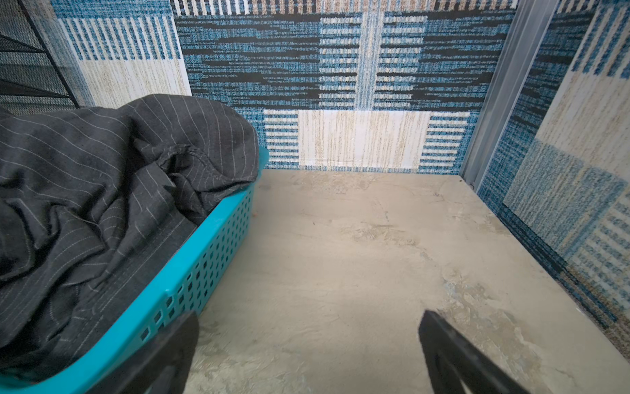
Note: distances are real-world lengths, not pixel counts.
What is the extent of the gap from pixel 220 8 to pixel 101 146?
310 mm

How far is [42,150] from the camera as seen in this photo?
0.591 ft

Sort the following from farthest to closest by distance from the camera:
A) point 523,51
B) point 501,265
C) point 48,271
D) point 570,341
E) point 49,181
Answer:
1. point 523,51
2. point 501,265
3. point 570,341
4. point 49,181
5. point 48,271

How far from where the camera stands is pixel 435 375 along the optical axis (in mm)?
86

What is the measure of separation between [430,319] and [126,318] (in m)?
0.141

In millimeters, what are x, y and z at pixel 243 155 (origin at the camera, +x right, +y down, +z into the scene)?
(-69, -37, 219)

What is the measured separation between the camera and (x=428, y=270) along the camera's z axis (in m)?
0.271

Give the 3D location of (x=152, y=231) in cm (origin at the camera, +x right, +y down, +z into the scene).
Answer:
(-11.7, 2.3, 16.2)

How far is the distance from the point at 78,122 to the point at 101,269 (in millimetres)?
139

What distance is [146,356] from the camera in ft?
0.221

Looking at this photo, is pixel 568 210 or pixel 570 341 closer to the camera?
pixel 570 341

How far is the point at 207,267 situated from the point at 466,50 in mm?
475

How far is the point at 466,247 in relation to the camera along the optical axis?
0.302 m

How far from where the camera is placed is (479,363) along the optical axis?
68 mm

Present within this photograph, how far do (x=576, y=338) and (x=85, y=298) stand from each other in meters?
0.388

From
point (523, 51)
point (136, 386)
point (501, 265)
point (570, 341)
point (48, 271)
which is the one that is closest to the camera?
point (136, 386)

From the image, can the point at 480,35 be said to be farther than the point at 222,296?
Yes

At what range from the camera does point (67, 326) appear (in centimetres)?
12.9

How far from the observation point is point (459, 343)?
7.6cm

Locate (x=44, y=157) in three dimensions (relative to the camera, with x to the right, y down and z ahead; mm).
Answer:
(-220, -30, 179)

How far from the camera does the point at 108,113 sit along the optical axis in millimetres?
209

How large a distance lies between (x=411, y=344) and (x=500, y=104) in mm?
404

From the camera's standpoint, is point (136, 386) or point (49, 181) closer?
point (136, 386)
